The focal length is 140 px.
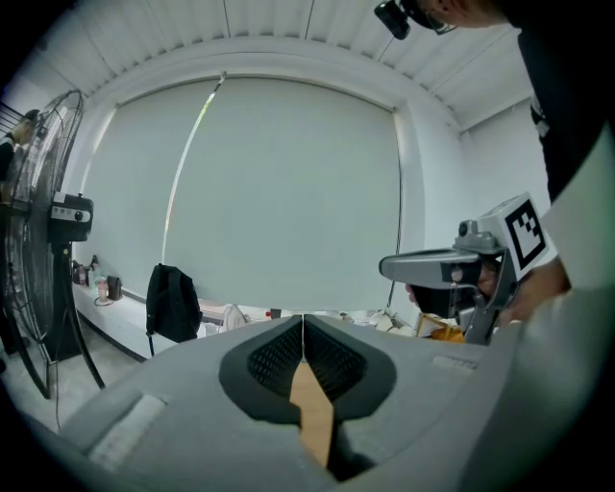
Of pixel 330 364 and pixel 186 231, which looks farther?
pixel 186 231

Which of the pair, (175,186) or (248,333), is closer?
(248,333)

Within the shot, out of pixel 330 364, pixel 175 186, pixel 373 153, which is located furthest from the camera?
pixel 373 153

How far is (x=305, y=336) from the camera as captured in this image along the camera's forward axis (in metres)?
0.10

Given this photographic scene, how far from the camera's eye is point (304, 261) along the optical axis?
3.111 ft

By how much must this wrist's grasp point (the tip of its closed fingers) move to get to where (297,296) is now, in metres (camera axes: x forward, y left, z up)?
(0.827, 0.060, -0.305)

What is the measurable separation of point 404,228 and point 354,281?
61.4cm

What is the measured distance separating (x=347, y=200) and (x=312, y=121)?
715 millimetres

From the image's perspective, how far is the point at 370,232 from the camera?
1.04 m

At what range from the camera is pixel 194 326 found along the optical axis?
0.65 metres

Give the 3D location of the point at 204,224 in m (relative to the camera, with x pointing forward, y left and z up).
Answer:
(0.836, 0.660, 0.122)

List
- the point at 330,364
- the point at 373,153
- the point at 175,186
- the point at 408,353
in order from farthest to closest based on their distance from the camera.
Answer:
the point at 373,153 → the point at 175,186 → the point at 330,364 → the point at 408,353

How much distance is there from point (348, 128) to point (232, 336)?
1467 mm

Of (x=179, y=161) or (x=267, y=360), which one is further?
(x=179, y=161)

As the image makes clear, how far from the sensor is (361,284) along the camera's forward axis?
1.02m

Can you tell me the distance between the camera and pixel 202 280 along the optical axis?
827 millimetres

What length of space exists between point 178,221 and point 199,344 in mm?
1121

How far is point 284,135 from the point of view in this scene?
931 mm

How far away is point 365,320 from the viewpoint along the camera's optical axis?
1.03 meters

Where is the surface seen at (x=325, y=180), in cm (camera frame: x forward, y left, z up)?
(98.1, -14.3, 44.9)

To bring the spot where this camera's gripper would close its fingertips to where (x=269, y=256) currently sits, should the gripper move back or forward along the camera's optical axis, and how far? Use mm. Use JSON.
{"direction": "forward", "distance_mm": 799}

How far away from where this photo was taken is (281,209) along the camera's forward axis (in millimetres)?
925

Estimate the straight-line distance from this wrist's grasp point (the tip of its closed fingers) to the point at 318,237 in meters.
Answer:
0.87

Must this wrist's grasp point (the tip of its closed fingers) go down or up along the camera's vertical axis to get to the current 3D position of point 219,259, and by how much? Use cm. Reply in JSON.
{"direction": "down", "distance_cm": 5.5}

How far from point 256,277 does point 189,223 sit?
0.58 metres

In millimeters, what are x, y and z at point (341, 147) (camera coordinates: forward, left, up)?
(1008, -287, 755)

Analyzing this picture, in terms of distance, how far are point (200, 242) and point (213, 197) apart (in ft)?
1.02
